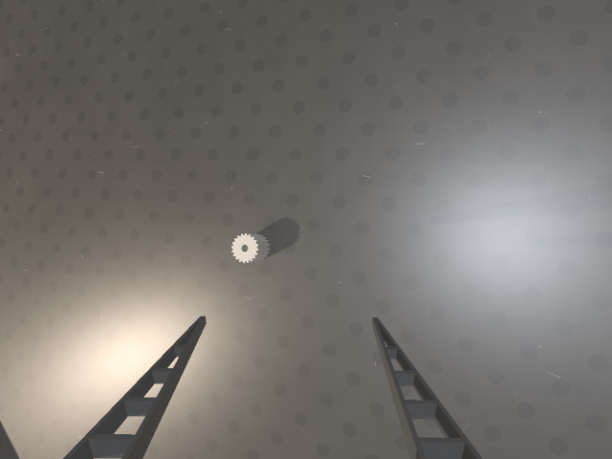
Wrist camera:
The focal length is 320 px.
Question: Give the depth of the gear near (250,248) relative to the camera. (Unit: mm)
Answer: 251 millimetres.

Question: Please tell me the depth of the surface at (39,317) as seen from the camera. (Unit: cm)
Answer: 33.7 centimetres.

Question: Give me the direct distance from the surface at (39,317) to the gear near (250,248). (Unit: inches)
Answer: 10.4 inches.

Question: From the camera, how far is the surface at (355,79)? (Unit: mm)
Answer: 258 millimetres.

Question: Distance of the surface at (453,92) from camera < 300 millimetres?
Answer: Yes.

